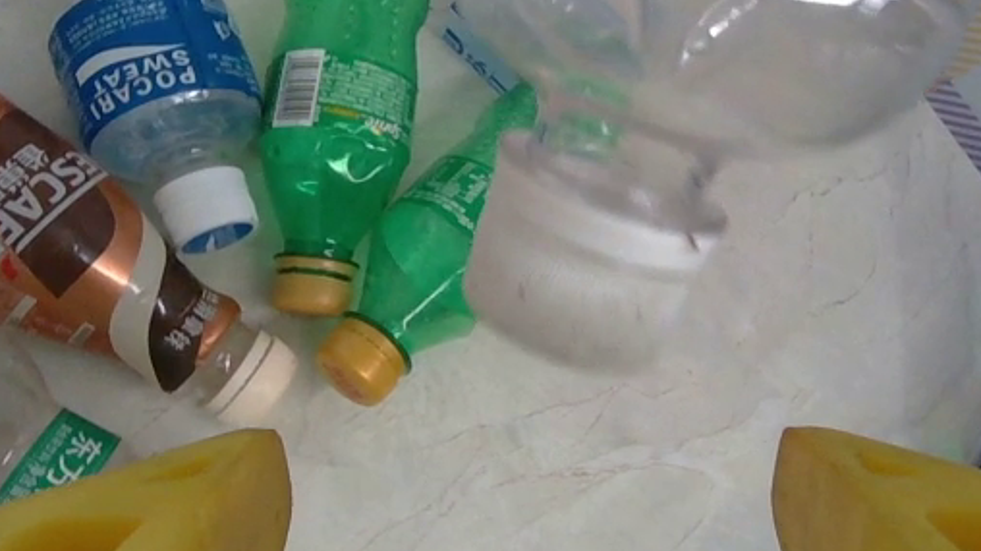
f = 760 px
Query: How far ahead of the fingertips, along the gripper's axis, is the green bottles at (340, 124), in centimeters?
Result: Roughly 19.3 cm ahead of the tips.
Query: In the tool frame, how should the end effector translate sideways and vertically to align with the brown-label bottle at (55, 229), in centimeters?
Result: It's 13.8 cm left and 3.6 cm down.
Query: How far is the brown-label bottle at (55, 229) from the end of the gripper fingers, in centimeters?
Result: I'd put it at 19.0 cm.
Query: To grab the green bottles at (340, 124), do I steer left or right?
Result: left
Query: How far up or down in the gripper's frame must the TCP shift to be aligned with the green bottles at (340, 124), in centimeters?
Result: Go 3.1 cm down.
